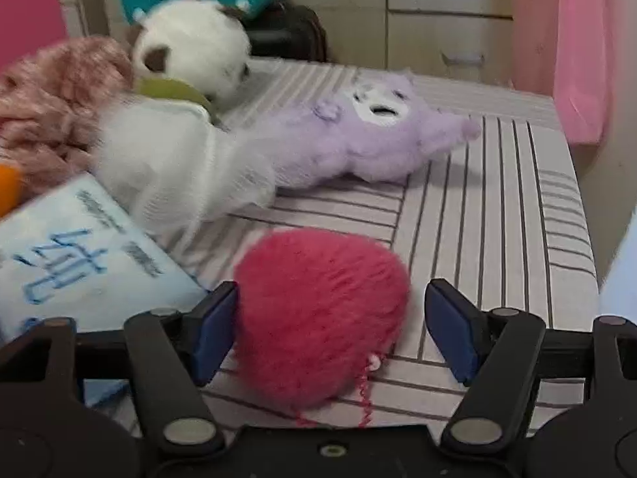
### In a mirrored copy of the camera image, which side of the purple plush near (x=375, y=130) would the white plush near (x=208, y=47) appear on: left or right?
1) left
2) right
2) right

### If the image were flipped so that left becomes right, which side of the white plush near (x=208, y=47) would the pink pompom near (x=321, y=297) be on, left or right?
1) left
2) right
1) left

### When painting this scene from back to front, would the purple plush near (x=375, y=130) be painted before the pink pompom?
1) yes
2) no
1) yes

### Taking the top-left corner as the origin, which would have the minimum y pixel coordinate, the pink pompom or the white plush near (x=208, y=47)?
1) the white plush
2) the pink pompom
1) the white plush

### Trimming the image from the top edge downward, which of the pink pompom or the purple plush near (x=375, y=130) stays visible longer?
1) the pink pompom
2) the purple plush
1) the pink pompom

